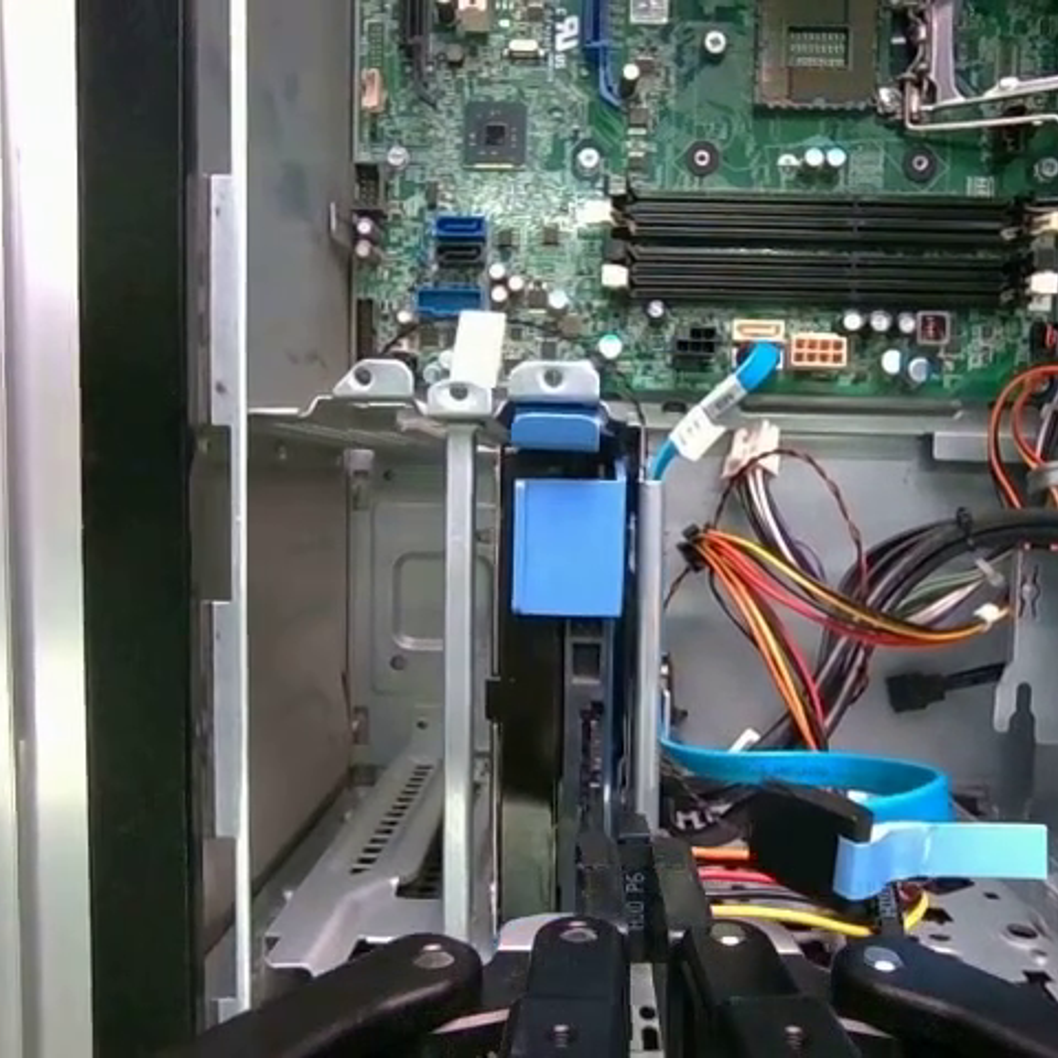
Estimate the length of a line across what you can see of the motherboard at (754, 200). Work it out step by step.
True span ≈ 23.5 cm
Endpoints: (353, 200), (1056, 200)
Span in pixels = 1056 − 353 = 703 px
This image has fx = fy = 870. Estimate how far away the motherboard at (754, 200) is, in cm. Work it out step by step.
Depth = focal length × true span ÷ span in pixels = 870 × 23.5 ÷ 703 = 29.1 cm
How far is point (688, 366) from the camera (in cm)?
30.1
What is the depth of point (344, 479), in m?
0.310
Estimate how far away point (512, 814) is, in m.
0.174
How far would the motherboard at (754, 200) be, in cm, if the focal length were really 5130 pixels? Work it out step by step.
Depth = focal length × true span ÷ span in pixels = 5130 × 23.5 ÷ 703 = 171.5 cm
